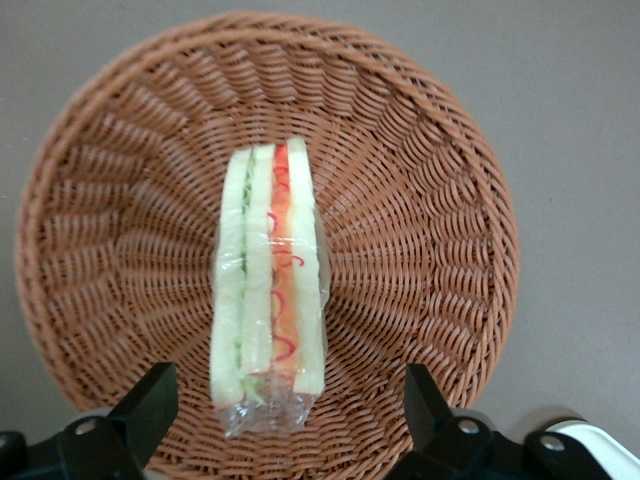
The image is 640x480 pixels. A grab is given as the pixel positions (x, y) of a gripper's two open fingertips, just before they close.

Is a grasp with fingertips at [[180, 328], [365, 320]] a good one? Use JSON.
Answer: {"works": true}

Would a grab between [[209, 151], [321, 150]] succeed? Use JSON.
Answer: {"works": false, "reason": "slips"}

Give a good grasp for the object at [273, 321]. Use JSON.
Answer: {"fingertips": [[192, 276], [343, 268]]}

